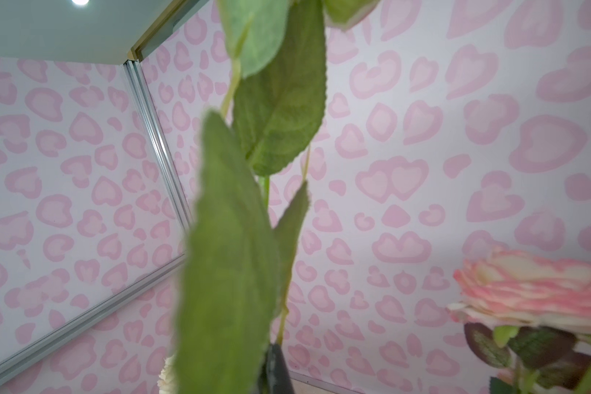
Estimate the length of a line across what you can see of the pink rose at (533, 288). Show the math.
Physical size: about 3.4 cm
Edge pixels: (530, 325), (536, 256)
Size in pixels = sqrt((536 - 530)^2 + (325 - 256)^2) = 69 px
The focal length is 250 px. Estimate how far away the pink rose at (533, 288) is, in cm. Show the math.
Depth = focal length * physical size / size in pixels = 250 * 3.4 / 69 = 12.3 cm
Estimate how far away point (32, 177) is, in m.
0.53
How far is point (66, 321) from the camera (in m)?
0.56
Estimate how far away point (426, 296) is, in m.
0.48
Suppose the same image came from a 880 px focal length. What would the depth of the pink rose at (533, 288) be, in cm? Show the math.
Depth = focal length * physical size / size in pixels = 880 * 3.4 / 69 = 43.4 cm
